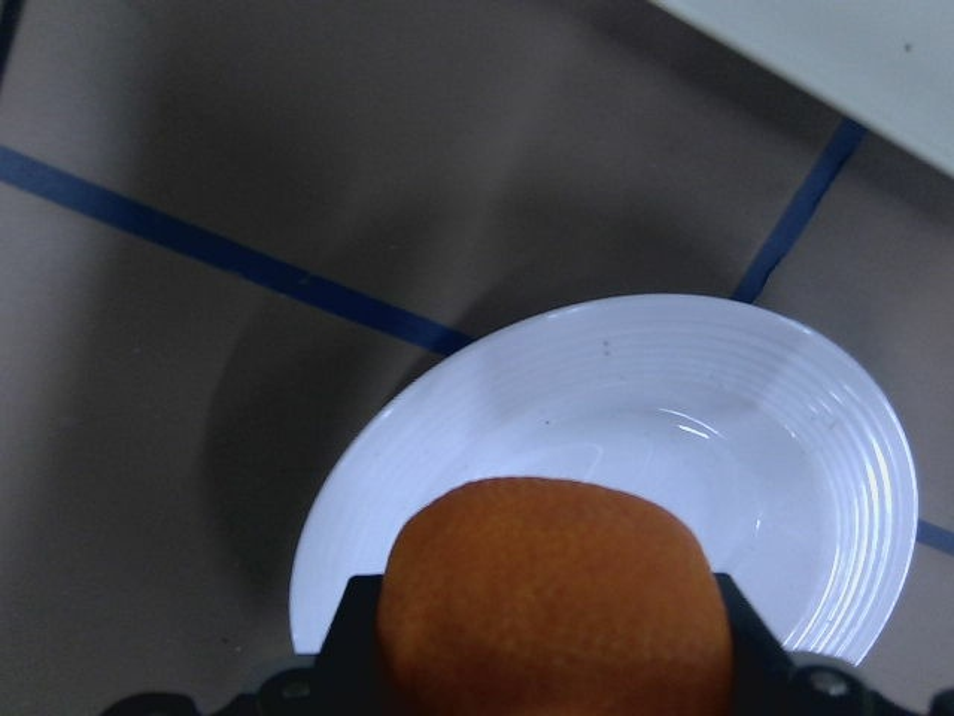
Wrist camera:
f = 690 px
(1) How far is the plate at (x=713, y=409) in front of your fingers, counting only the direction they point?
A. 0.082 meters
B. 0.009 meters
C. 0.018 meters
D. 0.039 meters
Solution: A. 0.082 meters
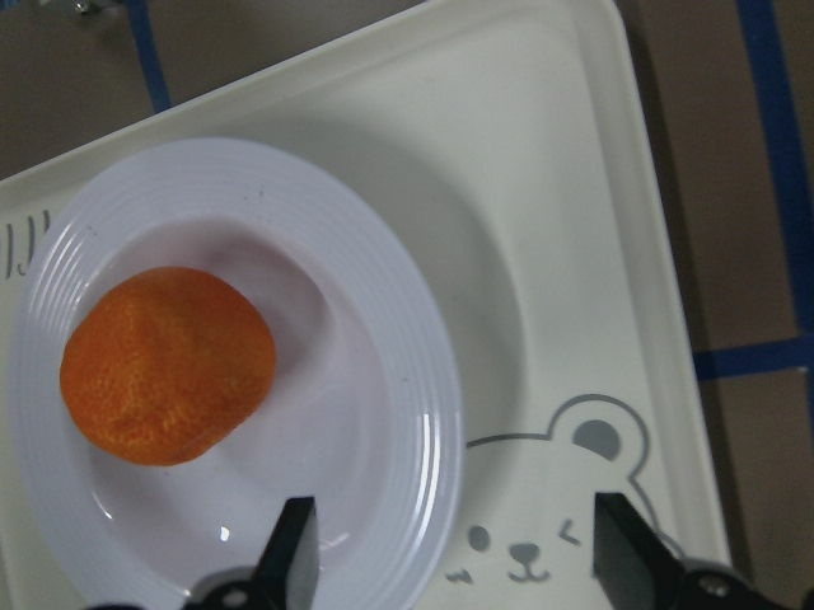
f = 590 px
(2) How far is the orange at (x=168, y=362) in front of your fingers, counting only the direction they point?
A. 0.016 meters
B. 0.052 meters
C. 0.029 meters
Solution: B. 0.052 meters
